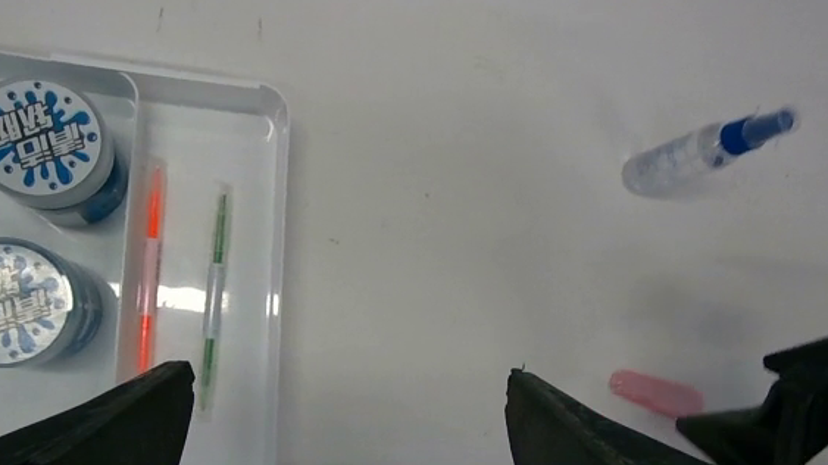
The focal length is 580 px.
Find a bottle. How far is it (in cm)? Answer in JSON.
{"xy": [658, 169], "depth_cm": 43.2}
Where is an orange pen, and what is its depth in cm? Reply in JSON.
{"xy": [158, 177], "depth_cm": 36.4}
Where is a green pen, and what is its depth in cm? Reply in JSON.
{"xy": [219, 242], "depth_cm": 37.2}
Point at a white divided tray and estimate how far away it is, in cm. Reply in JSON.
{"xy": [216, 131], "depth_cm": 37.6}
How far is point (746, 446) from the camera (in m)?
0.318
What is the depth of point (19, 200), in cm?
29.0
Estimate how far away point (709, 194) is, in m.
0.488
